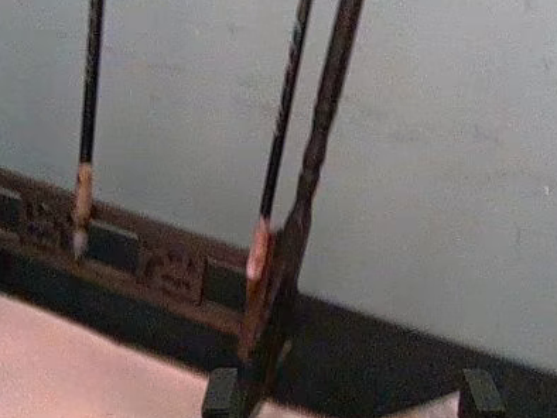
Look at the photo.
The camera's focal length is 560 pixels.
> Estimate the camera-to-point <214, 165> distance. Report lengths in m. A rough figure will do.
0.52 m
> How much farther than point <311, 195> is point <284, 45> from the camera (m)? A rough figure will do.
0.14 m
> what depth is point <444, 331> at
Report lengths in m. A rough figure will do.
0.49 m
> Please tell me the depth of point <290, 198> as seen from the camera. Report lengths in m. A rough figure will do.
0.50 m
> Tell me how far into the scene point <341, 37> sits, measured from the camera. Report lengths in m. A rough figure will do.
0.28 m
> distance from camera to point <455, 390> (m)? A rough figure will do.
0.42 m
